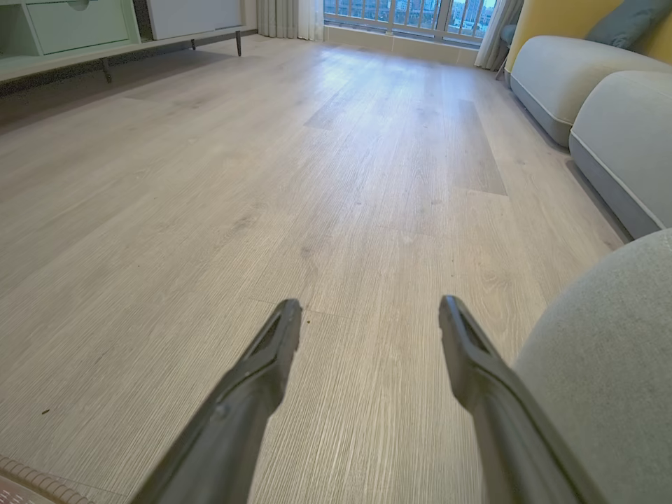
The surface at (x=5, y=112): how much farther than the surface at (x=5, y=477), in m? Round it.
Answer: 1.0 m
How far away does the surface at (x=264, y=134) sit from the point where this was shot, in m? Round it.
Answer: 1.3 m
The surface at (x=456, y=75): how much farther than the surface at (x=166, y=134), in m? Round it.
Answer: 1.5 m
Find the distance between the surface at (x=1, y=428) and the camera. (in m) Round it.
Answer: 0.4 m
